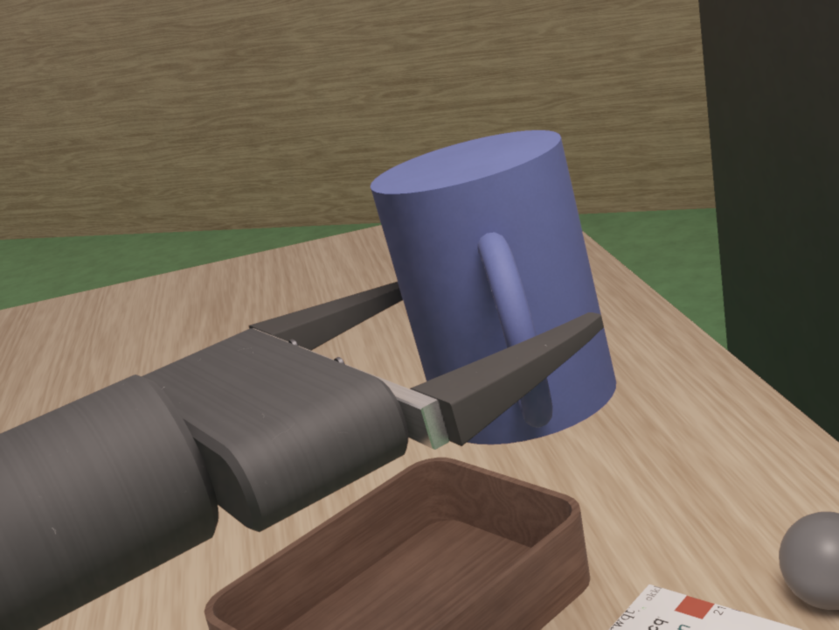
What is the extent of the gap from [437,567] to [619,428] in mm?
223

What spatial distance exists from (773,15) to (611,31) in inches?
76.77

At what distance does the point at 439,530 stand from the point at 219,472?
51.3cm

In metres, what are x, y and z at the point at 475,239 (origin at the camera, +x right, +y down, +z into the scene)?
(0.019, -0.025, 0.370)

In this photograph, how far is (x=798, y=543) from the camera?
64.0 cm

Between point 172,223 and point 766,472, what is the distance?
3.624 metres

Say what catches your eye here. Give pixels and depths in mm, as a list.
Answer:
- mug (449, 282): 378 mm

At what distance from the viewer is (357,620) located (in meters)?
0.721

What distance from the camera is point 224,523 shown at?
874mm

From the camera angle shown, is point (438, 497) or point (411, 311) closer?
point (411, 311)

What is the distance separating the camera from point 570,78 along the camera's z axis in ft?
10.993

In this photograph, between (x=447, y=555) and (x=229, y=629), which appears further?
(x=447, y=555)

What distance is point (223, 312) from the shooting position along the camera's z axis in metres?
1.346

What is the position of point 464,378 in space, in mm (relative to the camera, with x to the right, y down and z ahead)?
(13, 18, 321)

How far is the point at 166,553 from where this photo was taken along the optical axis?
320 mm

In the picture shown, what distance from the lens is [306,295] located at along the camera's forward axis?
1351 mm

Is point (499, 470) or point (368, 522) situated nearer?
point (368, 522)

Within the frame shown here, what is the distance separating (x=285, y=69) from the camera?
146.97 inches
